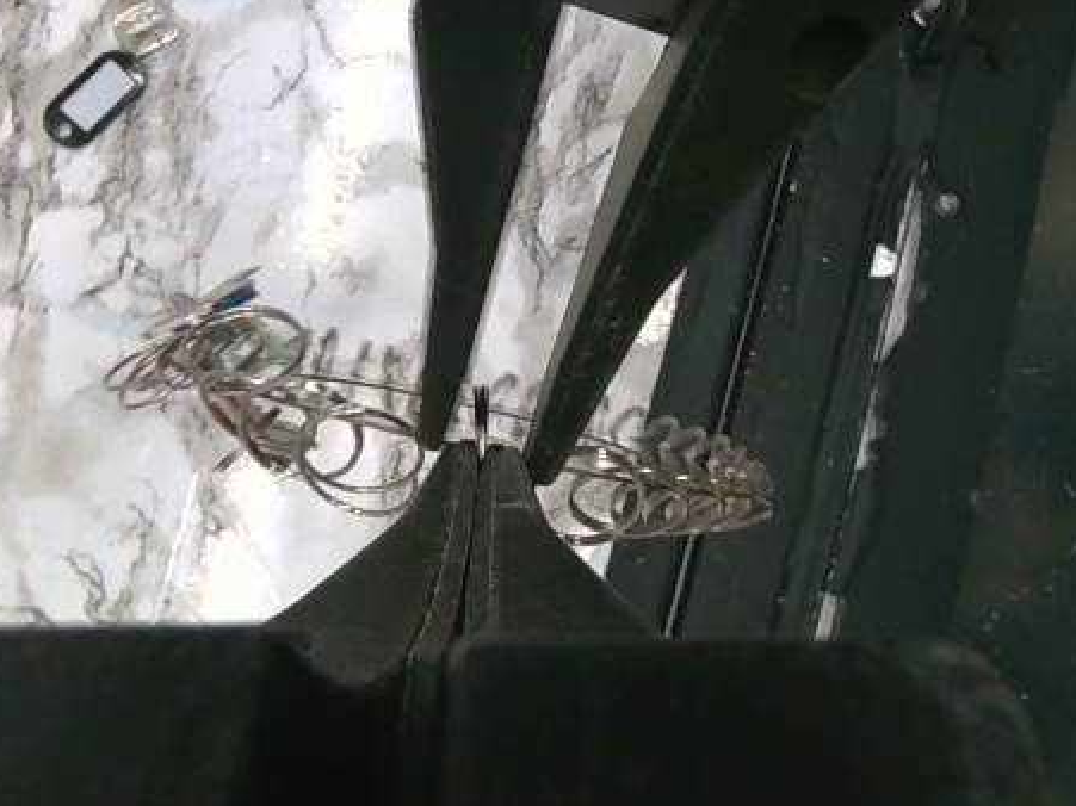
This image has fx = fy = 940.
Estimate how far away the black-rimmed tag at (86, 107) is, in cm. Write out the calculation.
Actual size ~ 4.9 cm
Edges: (52, 139), (138, 59)
Size in pixels = sqrt((138 - 52)**2 + (139 - 59)**2) = 117 px
Depth = focal length * actual size / size in pixels = 940 * 4.9 / 117 = 39.4 cm
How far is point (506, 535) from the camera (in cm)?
10.3
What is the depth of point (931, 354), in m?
0.436
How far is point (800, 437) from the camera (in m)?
0.426
